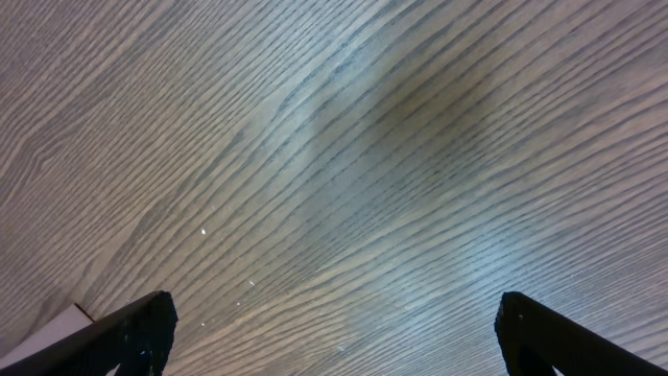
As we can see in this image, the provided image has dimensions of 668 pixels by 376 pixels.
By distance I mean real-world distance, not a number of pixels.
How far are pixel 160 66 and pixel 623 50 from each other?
288 mm

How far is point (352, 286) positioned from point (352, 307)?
0.02 meters

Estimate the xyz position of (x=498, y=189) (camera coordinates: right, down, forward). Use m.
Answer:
(0.114, 0.002, 0.229)

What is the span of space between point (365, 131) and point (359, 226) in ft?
0.23

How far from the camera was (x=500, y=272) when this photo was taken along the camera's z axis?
0.816 ft

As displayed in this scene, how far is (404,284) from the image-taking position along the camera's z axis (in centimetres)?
26.3

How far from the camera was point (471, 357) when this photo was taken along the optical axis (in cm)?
27.8

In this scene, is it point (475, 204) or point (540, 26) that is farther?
point (475, 204)

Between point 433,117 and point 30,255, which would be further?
point 30,255

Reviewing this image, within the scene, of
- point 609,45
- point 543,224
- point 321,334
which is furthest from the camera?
point 321,334

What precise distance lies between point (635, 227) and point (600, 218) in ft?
0.07

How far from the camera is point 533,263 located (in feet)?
0.80

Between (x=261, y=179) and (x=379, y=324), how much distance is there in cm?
15.3

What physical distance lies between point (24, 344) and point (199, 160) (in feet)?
0.96

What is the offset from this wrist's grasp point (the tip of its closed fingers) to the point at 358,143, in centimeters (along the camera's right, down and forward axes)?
(1.9, -6.4, 13.6)

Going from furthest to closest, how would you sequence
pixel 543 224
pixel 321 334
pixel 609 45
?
pixel 321 334 > pixel 543 224 > pixel 609 45

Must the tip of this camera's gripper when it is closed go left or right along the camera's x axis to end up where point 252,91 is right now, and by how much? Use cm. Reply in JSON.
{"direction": "left", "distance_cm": 5.3}

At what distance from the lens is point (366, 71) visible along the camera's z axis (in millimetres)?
215

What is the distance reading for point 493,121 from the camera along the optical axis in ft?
0.70

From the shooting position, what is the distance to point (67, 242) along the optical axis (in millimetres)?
295

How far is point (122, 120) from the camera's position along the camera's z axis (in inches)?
9.81

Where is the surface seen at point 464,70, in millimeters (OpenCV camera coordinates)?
(82, -71, 207)

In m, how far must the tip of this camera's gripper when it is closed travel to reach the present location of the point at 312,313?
0.20

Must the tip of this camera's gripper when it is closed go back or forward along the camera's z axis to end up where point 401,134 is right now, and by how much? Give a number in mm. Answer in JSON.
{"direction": "forward", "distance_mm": 130}

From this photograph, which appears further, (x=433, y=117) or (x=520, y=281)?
(x=520, y=281)

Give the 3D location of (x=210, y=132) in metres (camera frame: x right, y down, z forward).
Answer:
(-0.086, -0.039, 0.243)

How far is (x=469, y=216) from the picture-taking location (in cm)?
23.8
